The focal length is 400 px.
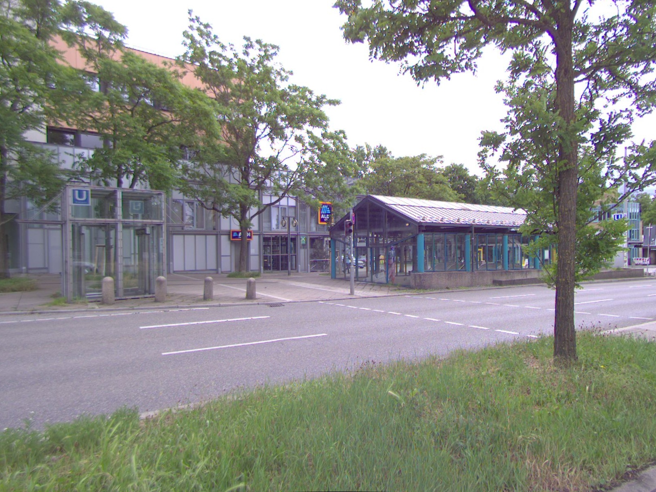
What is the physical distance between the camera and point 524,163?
17.3 feet

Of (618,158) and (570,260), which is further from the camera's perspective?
(618,158)

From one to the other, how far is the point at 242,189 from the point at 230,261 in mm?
9770

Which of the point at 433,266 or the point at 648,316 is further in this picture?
the point at 433,266

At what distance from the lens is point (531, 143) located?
4.08 metres

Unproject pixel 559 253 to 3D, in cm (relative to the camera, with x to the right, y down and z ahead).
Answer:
(248, 7, 423)

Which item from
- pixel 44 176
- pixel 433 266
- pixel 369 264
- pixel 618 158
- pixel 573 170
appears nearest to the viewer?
pixel 573 170

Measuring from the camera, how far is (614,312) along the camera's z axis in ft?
32.3

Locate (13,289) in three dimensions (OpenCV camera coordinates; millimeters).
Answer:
(-11452, 1516, 15141)

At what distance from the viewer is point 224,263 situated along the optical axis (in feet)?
99.0

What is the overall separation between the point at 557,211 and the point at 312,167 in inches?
814

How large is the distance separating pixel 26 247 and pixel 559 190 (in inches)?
1085

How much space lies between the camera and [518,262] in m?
23.8

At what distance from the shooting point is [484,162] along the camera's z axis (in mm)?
5017

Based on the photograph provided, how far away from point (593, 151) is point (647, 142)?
1.87 ft

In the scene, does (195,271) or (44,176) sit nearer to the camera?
(44,176)

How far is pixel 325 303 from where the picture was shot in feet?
42.3

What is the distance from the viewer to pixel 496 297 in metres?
13.9

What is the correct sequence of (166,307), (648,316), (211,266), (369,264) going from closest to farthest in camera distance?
(648,316), (166,307), (369,264), (211,266)

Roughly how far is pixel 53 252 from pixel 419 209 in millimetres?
21188

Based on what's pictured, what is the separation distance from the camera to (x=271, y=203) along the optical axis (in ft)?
106

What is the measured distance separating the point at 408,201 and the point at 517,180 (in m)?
16.3

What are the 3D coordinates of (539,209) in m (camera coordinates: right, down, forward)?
(2.52, -0.42, 4.72)
